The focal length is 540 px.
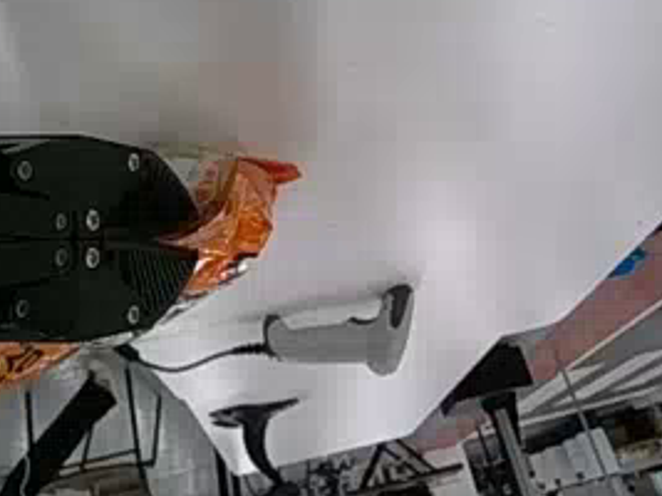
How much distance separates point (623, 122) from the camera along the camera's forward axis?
0.400 meters

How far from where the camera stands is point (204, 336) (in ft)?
2.002

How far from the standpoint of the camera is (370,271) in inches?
21.22

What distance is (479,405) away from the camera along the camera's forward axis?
12.090 feet

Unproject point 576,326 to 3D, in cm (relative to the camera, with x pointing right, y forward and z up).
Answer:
(184.6, 392.7, -58.8)

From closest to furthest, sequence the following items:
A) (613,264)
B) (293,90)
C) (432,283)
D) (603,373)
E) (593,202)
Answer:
(293,90)
(593,202)
(432,283)
(613,264)
(603,373)

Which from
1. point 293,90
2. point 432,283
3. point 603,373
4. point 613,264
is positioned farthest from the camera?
point 603,373

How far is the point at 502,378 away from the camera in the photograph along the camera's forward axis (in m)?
3.641

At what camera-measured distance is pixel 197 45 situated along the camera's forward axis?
272 millimetres

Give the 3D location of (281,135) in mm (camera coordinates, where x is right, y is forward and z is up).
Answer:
(-31, 342, 72)

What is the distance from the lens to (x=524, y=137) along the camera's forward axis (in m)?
0.393

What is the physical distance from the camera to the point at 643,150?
441 mm

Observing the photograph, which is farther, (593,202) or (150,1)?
(593,202)

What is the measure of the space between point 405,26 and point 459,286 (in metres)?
0.395

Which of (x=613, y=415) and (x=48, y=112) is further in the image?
(x=613, y=415)

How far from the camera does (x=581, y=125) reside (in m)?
0.391

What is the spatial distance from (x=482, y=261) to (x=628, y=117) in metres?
0.223

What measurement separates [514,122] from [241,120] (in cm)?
19.2

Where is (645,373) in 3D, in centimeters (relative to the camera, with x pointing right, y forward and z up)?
(409.1, 671.5, -163.1)

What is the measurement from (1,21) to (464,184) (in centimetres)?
32.2

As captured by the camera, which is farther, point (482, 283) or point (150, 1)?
point (482, 283)

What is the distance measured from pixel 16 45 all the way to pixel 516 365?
3.849 metres

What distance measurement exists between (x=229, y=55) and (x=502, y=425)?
3857 millimetres
